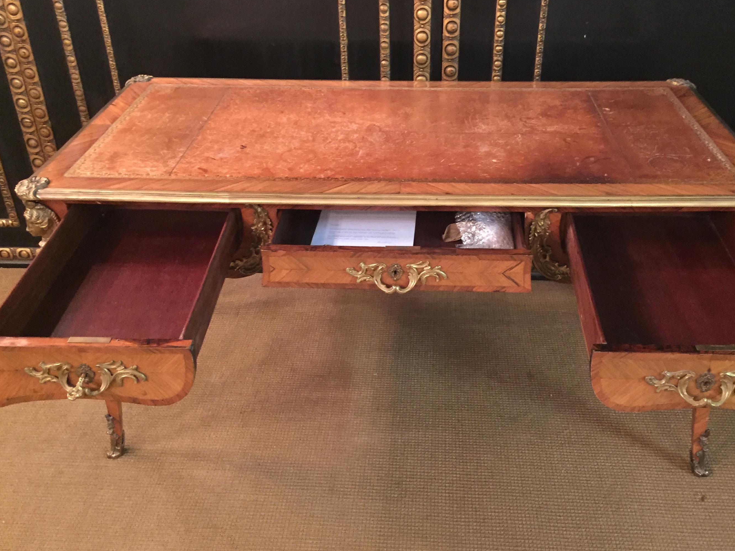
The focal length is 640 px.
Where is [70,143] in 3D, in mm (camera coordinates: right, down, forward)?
(-619, -276, 1351)

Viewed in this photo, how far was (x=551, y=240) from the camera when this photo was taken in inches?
51.2

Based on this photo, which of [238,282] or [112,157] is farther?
[238,282]

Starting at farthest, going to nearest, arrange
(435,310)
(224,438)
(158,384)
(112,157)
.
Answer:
(435,310) > (224,438) > (112,157) > (158,384)

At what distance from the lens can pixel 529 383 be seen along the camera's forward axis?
5.38ft

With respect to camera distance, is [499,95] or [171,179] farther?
[499,95]

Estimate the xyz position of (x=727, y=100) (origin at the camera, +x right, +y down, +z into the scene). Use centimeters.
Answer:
(96, -47, 165)

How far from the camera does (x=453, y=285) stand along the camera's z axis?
1.19m

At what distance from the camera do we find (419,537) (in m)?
1.30

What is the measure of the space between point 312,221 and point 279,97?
361mm

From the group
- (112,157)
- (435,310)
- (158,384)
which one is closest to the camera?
(158,384)

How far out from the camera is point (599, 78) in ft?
5.43

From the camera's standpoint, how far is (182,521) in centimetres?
135

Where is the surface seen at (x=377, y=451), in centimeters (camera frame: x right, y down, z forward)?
(2, 40, 148)

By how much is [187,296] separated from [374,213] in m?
0.43

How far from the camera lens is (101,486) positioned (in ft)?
4.70

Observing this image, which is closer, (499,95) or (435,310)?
(499,95)

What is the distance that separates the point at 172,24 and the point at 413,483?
129cm

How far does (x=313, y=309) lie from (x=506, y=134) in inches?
32.5

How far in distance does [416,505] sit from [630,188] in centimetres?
78

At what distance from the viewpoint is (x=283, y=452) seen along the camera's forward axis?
1.48 m

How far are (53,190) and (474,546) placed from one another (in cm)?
106

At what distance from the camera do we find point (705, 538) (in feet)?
4.17
